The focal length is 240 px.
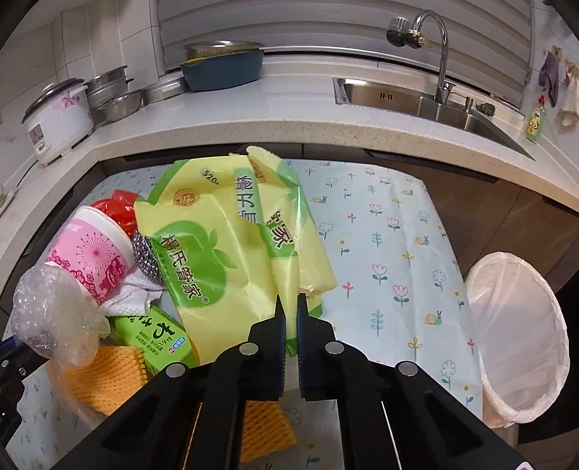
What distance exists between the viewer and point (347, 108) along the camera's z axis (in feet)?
1.271

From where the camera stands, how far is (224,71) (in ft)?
1.771

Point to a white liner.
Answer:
[519,331]

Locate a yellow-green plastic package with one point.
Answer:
(222, 263)

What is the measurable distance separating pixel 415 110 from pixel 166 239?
878 millimetres

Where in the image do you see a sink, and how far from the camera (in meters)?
(424, 99), 0.629 meters

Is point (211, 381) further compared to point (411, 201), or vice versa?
point (411, 201)

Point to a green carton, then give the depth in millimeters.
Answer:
[157,339], 148 millimeters

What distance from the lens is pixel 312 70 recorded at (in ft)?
2.324

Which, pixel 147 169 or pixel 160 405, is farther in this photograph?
pixel 147 169

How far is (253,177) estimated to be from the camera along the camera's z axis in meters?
0.134

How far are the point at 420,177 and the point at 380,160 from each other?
90 mm

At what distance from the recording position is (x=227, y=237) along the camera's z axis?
0.427ft

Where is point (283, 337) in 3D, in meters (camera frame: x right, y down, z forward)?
(-0.002, 0.040, 0.086)

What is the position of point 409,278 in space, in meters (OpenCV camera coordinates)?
(0.118, 0.042, 0.208)

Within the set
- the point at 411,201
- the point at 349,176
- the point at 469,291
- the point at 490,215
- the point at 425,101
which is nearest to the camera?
the point at 469,291

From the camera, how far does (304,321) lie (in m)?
0.097

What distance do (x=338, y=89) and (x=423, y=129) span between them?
0.935 feet

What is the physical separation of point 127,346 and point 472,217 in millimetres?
620

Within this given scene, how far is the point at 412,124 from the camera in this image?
1.135 feet

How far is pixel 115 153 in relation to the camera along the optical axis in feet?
1.321
